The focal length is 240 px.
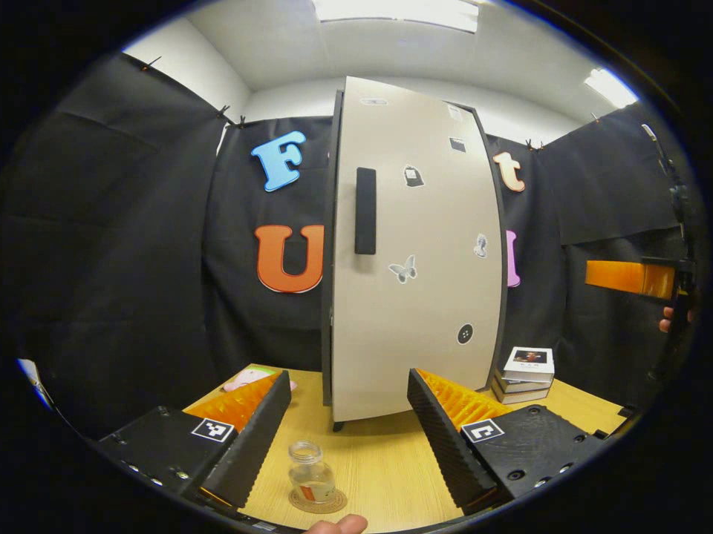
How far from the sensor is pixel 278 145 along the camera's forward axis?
0.96m

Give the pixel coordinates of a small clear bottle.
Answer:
(309, 474)

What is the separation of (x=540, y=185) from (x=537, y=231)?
300 millimetres

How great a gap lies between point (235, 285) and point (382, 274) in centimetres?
78.0

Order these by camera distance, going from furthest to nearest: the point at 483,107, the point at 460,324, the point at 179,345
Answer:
1. the point at 483,107
2. the point at 179,345
3. the point at 460,324

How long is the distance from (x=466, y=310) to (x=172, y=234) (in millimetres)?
993

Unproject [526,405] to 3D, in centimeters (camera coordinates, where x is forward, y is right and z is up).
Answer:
(44.3, 49.6, -45.7)

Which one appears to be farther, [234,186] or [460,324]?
[234,186]

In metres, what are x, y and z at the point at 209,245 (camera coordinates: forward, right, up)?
(0.888, -0.636, 0.109)

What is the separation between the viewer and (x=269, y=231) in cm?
92.1

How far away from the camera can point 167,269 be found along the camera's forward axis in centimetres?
69.0

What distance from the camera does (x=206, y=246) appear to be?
2.901ft

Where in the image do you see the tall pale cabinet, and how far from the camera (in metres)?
(415,252), 0.370 metres

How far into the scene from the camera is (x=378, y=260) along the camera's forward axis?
1.137 feet

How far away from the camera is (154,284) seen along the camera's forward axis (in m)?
0.63

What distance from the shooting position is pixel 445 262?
0.39 m

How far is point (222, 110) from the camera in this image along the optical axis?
79.9 cm

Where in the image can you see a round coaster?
(318, 502)

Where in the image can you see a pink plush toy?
(246,378)

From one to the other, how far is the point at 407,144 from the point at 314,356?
900mm

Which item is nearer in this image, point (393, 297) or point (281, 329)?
point (393, 297)

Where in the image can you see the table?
[381,459]
